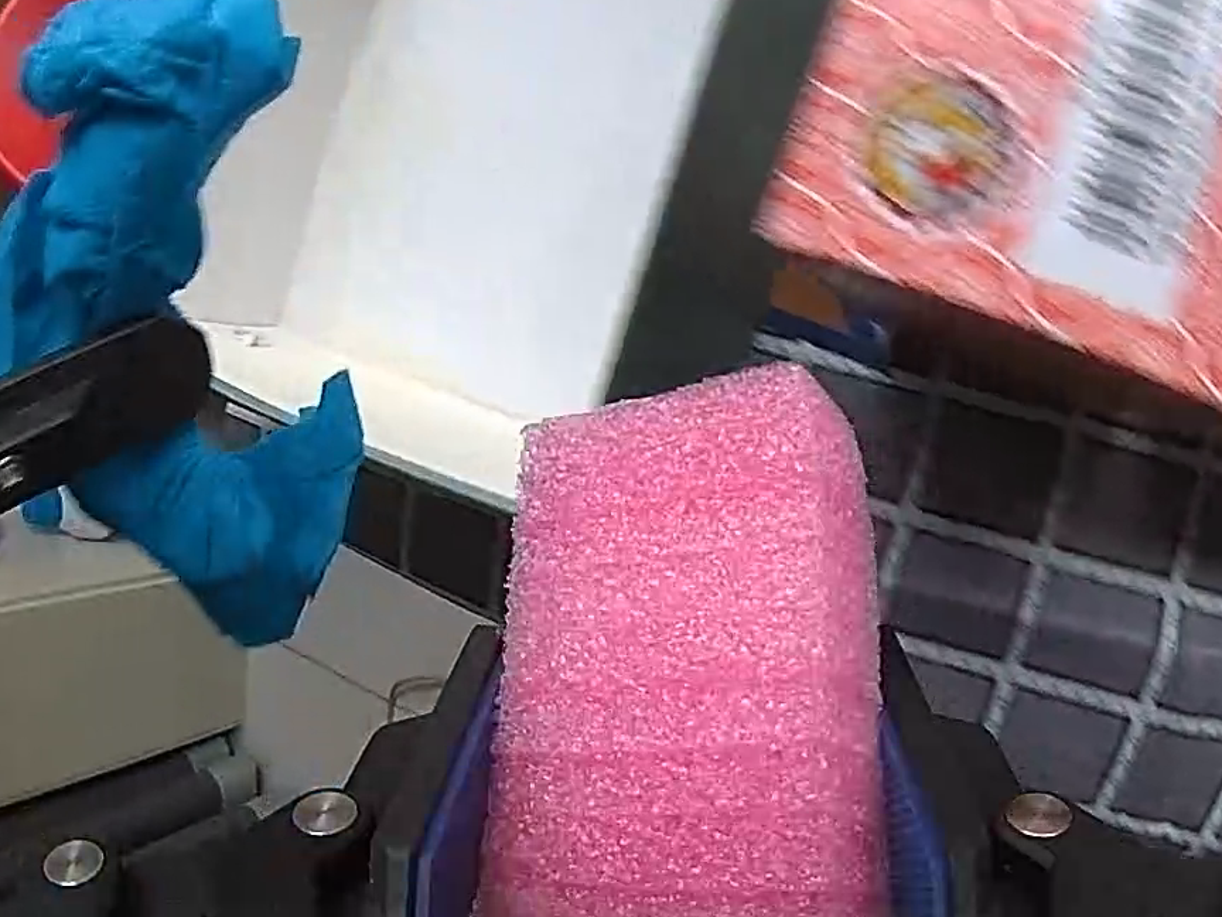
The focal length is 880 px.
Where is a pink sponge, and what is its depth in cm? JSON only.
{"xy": [685, 742], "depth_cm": 8.7}
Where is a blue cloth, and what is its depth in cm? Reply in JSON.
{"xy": [159, 78], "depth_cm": 13.8}
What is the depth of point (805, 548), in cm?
9.7
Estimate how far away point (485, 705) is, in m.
0.098
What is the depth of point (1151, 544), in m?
0.230
